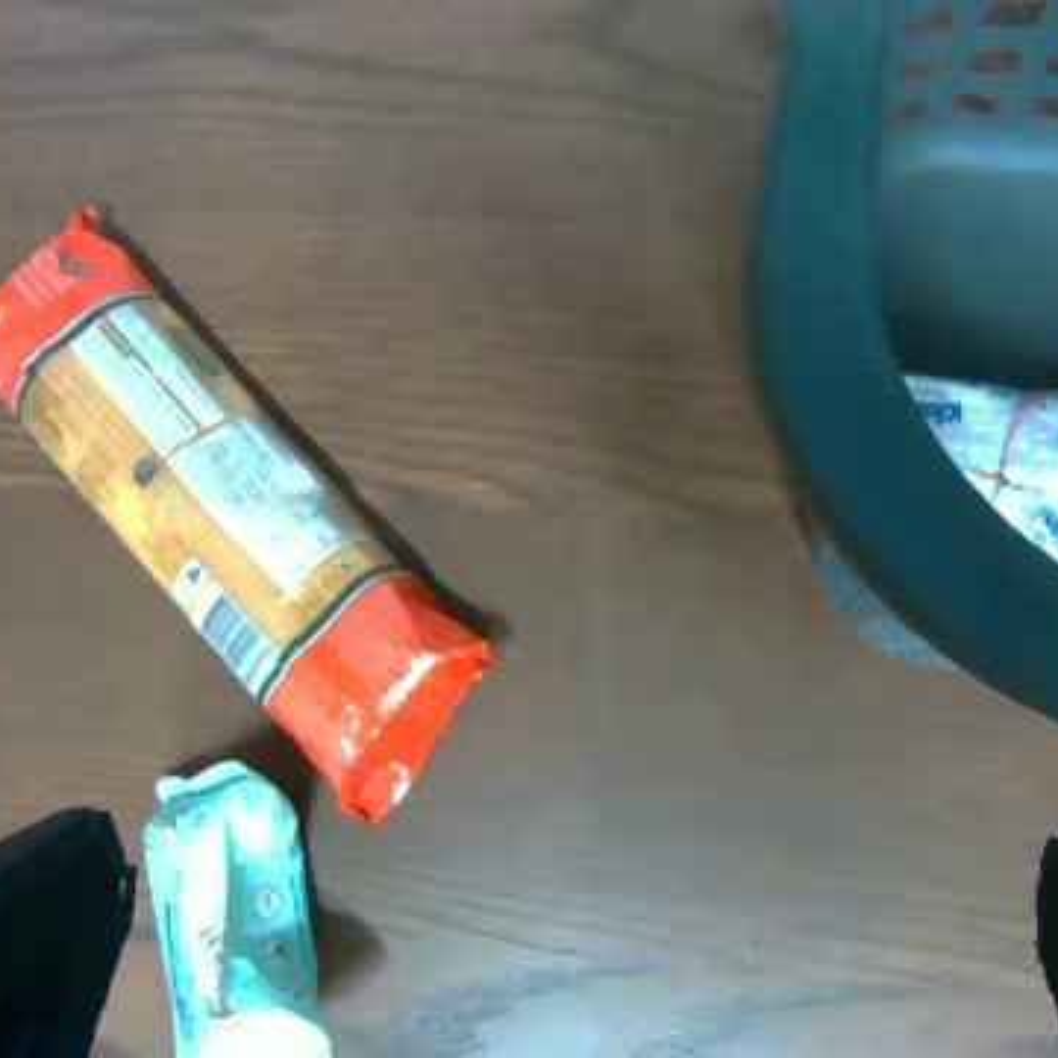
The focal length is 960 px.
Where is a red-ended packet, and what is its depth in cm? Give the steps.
Position in the image: (330, 633)
Opposite edges: (150, 573), (296, 450)
Apparent size = sqrt((296 - 150)^2 + (573 - 450)^2) = 191 px
Real size: about 8.0 cm
Distance = focal length * real size / apparent size = 960 * 8.0 / 191 = 40.2 cm
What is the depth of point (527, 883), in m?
0.386
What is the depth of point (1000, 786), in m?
0.382
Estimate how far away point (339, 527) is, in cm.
39.6
